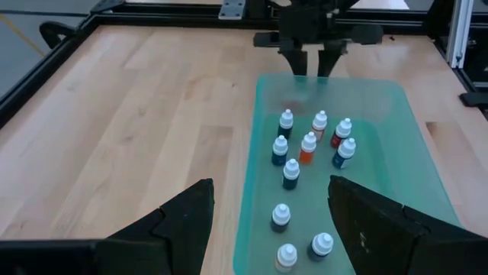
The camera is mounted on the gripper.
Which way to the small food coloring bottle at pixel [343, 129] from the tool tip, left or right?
right
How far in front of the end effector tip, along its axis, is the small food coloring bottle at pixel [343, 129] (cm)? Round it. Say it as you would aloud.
twenty centimetres
